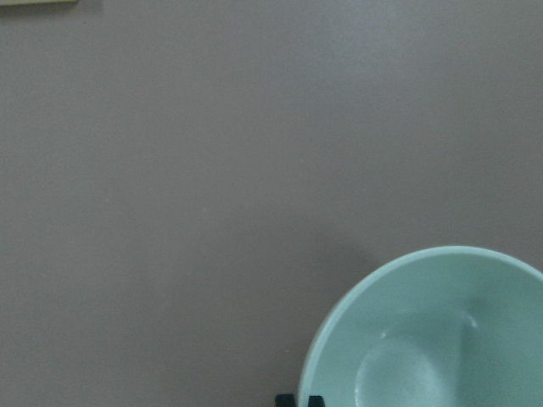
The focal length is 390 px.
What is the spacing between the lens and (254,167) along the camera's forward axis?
0.238m

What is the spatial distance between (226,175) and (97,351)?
11.6cm

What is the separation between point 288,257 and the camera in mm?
229

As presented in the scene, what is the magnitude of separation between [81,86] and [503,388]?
0.282 m

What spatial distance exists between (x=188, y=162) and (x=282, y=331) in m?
0.111

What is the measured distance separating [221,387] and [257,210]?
3.85 inches

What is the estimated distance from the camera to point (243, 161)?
0.238m

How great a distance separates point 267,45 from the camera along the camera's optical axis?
25.9 cm

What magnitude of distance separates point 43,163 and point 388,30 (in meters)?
0.238

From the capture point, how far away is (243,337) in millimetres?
215

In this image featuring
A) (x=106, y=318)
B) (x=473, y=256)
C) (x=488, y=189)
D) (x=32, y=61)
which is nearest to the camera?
(x=473, y=256)

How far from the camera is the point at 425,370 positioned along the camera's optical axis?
206 millimetres

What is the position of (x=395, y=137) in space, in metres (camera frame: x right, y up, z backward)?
(0.080, 0.044, -0.257)

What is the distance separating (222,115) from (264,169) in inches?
1.67

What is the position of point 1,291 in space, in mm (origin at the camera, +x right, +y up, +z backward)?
(-140, -44, -203)

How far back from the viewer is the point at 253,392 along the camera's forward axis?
0.685 ft

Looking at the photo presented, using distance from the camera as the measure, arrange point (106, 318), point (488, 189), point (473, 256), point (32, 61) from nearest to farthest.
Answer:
point (473, 256) < point (106, 318) < point (32, 61) < point (488, 189)

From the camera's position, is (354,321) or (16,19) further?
(16,19)

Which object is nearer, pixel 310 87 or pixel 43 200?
pixel 43 200

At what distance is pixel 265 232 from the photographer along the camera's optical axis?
9.05 inches

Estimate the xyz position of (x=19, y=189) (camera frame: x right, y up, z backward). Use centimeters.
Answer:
(-13.8, 0.9, -21.6)

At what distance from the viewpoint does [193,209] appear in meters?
0.227

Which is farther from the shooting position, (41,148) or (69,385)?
(41,148)
